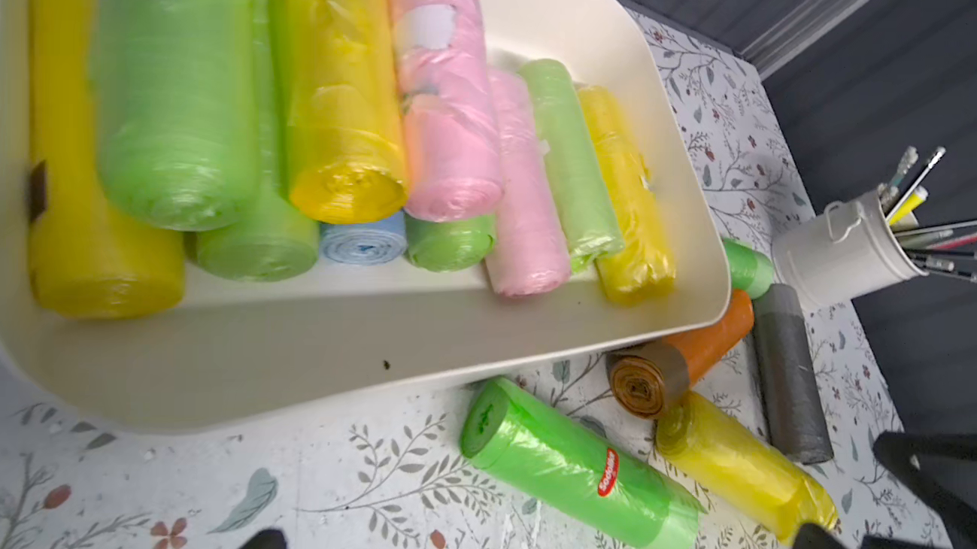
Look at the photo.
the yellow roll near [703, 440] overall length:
13.3cm
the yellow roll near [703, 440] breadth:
4.4cm
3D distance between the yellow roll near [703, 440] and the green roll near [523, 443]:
14.3cm
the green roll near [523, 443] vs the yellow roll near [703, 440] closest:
The green roll
